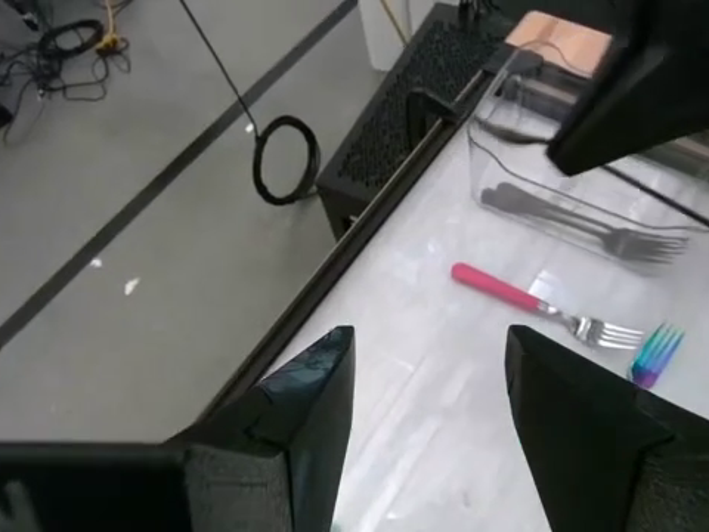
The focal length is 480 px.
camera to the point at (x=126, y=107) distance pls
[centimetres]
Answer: 199.9 centimetres
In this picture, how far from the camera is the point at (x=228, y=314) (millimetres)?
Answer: 1488 millimetres
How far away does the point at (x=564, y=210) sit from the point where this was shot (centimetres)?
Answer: 52.7 centimetres
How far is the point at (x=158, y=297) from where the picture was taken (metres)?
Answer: 1.555 metres
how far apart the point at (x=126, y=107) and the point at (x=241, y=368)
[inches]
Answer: 73.8 inches
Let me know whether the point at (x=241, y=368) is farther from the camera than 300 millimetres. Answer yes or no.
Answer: yes
